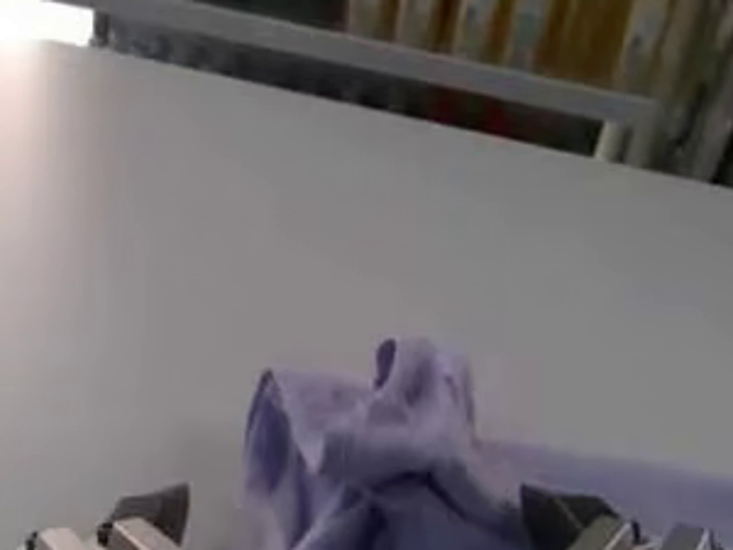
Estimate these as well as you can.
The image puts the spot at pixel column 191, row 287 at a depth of 36 centimeters.
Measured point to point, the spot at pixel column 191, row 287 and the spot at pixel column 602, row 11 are 88 centimeters apart.
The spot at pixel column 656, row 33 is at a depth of 107 centimeters.
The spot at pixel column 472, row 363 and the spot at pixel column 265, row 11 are 88 centimeters apart.
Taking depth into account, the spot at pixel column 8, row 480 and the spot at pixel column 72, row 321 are 9 centimeters apart.
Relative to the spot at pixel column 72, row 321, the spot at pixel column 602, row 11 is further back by 75 centimeters.
